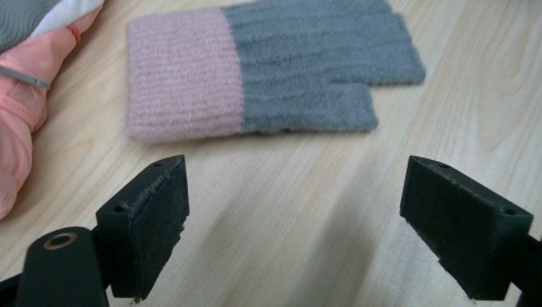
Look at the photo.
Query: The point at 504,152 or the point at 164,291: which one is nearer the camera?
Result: the point at 164,291
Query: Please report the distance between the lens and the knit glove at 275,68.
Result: 14.5 cm
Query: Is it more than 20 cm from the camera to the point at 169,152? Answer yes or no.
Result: no
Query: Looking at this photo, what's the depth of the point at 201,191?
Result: 12.7 cm
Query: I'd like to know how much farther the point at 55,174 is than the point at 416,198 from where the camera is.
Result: 4.4 cm
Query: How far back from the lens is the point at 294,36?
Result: 15.4 cm
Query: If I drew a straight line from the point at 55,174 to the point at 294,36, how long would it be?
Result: 14.0 cm
